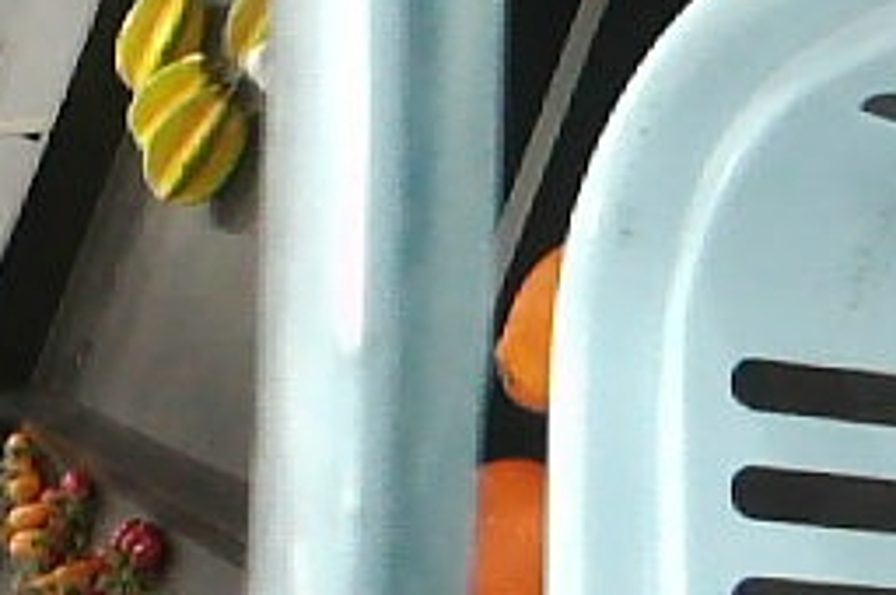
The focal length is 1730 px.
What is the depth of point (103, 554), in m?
1.282
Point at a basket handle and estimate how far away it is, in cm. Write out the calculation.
Location: (372, 194)
Endpoints: (257, 395), (484, 406)
Size in the image = √((484 − 257)² + (406 − 395)²) = 227 px
True size ≈ 1.1 cm
Depth = focal length × true size ÷ size in the image = 1730 × 1.1 ÷ 227 = 8.4 cm
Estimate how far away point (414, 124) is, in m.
0.079
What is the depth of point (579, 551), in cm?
25.2
